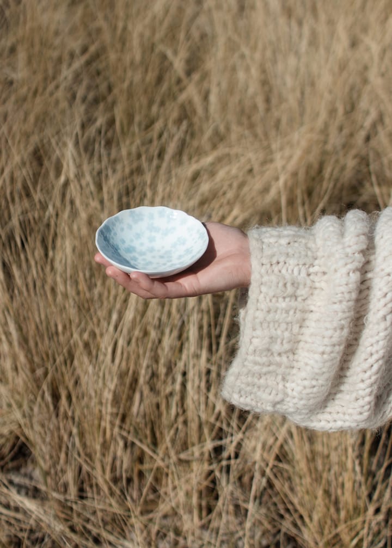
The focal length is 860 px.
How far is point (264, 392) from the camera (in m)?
0.78
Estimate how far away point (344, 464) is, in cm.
98.5
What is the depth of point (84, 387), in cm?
101.4
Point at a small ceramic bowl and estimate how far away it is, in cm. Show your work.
Position in the image: (152, 240)
Endpoints: (95, 240), (207, 241)
Size in the image = √((207 − 95)² + (241 − 240)²) = 112 px
Real size ≈ 11.3 cm
Distance from the camera = focal length × real size ÷ size in the image = 860 × 11.3 ÷ 112 = 86.8 cm
